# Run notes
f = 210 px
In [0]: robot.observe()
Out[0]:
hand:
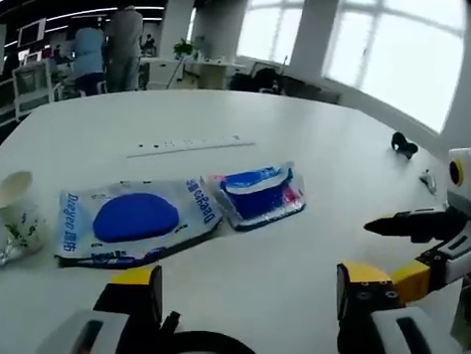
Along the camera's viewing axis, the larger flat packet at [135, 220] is 9.1 inches out.
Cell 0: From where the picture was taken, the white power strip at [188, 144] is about 17.6 inches away.
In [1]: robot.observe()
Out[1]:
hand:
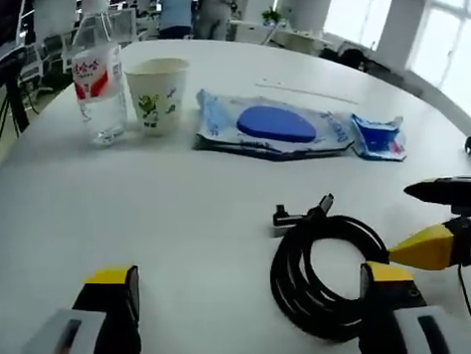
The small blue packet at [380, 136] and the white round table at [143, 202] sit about 13.6 inches from each other.
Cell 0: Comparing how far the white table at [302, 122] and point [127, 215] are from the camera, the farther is the white table at [302, 122].
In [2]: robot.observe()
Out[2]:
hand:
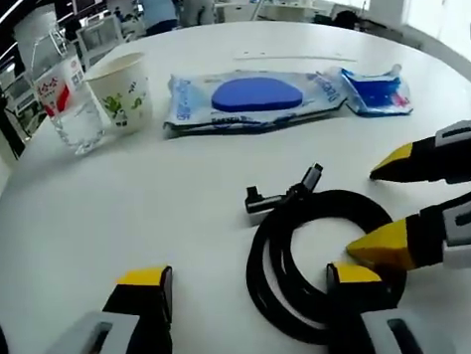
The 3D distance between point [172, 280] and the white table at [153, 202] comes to 2.7 inches.
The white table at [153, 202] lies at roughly 6.3 inches from the camera.
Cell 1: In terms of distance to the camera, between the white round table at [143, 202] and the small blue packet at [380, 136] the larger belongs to the small blue packet.
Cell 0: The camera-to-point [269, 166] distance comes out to 16.7 inches.
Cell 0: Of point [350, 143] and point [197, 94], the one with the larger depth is point [197, 94].
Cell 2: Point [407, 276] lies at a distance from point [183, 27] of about 110.2 inches.
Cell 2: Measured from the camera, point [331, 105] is 8.8 inches away.
